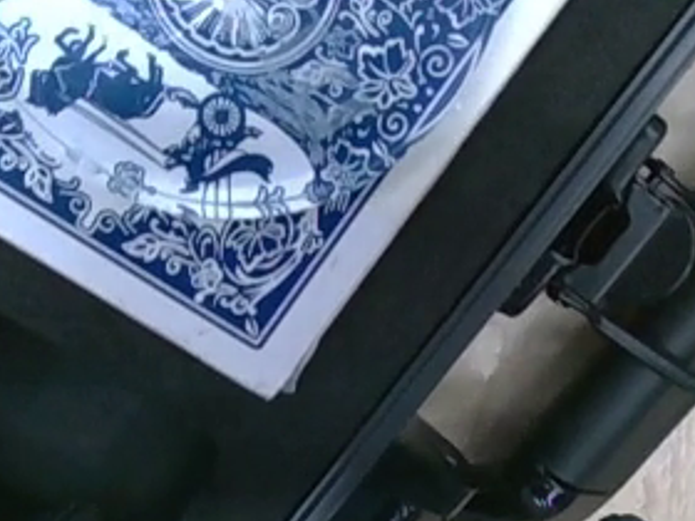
range to the surface at (x=63, y=363) ... 16.1 centimeters.
the surface at (x=217, y=298) depth estimate ... 14.1 centimeters.
the surface at (x=80, y=155)–the surface at (x=217, y=298) distance ... 2.5 centimeters.
sensor-to-surface at (x=127, y=207) distance ... 13.7 centimeters.
